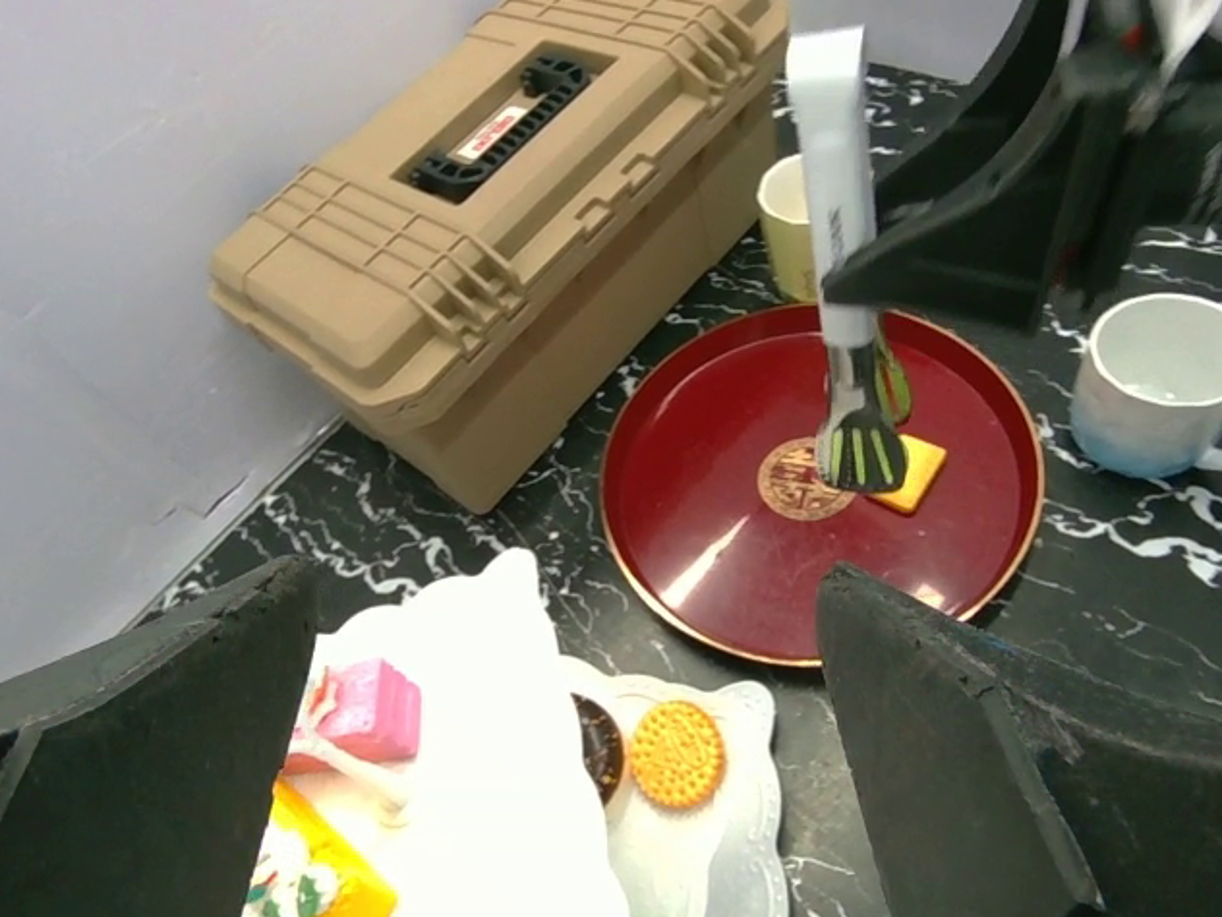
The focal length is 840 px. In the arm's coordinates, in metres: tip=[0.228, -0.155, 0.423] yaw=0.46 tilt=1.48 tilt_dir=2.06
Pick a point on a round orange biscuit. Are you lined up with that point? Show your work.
Round orange biscuit: at (679, 755)
Where the gripper would land if lowered vertically: (748, 892)
Gap right in the image ≈ -0.017 m
Gap up in the image ≈ 0.042 m
Image right, in the arm's axes = (cos(yaw), sin(yaw)) = (cos(0.46), sin(0.46)) = (0.896, 0.444)
Image up, in the arm's axes = (-sin(yaw), cos(yaw)) = (-0.444, 0.896)
Move = gap right × image right + gap up × image up = -0.017 × (0.896, 0.444) + 0.042 × (-0.444, 0.896) = (-0.034, 0.030) m
Goal = tip + move = (0.228, -0.155) + (-0.034, 0.030) = (0.194, -0.125) m
Length of the move = √((-0.034)² + 0.030²) = 0.045 m
Lined up (within 0.02 m)? 0.045 ≥ 0.02, so no
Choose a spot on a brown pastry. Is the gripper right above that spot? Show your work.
Brown pastry: at (606, 749)
Where the gripper would land if lowered vertically: (748, 892)
Gap right in the image ≈ -0.050 m
Gap up in the image ≈ 0.045 m
Image right, in the arm's axes = (cos(yaw), sin(yaw)) = (cos(0.46), sin(0.46)) = (0.896, 0.444)
Image up, in the arm's axes = (-sin(yaw), cos(yaw)) = (-0.444, 0.896)
Move = gap right × image right + gap up × image up = -0.050 × (0.896, 0.444) + 0.045 × (-0.444, 0.896) = (-0.065, 0.018) m
Goal = tip + move = (0.228, -0.155) + (-0.065, 0.018) = (0.163, -0.137) m
Length of the move = √((-0.065)² + 0.018²) = 0.067 m
Lined up (within 0.02 m)? 0.067 ≥ 0.02, so no
